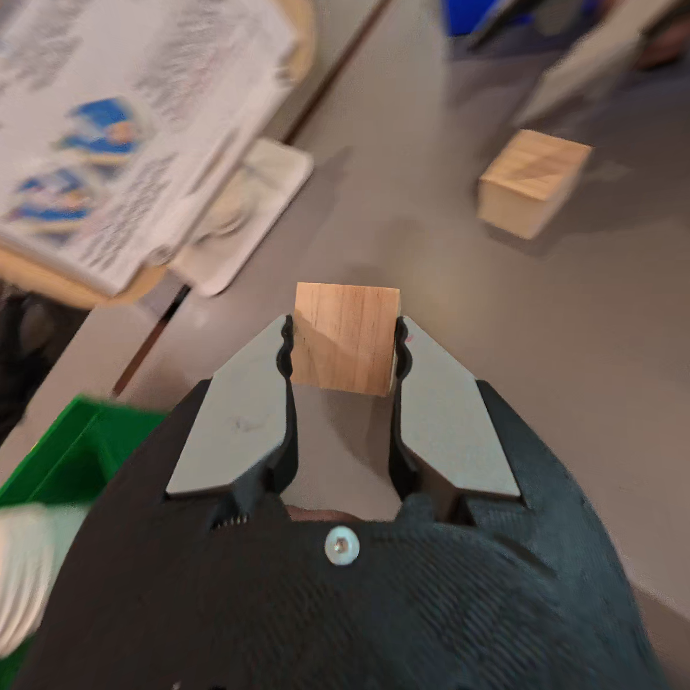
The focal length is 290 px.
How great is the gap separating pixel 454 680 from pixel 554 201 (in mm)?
295

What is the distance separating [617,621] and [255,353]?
103 mm

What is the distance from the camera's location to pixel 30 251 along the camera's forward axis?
223mm

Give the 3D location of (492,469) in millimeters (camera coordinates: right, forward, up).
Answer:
(34, 66, -29)

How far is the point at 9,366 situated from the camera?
1.792 metres

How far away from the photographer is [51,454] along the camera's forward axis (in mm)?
284

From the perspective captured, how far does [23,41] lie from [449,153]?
342 millimetres

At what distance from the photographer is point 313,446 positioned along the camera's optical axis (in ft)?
0.922

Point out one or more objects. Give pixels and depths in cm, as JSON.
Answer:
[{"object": "wooden cube", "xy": [345, 336], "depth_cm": 13.2}, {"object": "desk", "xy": [485, 317], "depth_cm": 25.3}]

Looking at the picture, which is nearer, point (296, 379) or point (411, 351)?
point (411, 351)

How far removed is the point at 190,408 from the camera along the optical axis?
3.21 inches

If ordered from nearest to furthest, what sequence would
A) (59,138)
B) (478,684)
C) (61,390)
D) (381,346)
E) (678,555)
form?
1. (478,684)
2. (381,346)
3. (678,555)
4. (59,138)
5. (61,390)

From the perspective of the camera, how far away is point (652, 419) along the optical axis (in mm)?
197

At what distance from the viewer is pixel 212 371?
352mm

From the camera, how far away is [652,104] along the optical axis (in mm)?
248

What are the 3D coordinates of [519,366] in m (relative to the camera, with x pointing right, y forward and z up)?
(0.141, 0.235, -0.018)

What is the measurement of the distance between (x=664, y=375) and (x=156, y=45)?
44.3cm

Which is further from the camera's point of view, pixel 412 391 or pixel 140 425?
pixel 140 425
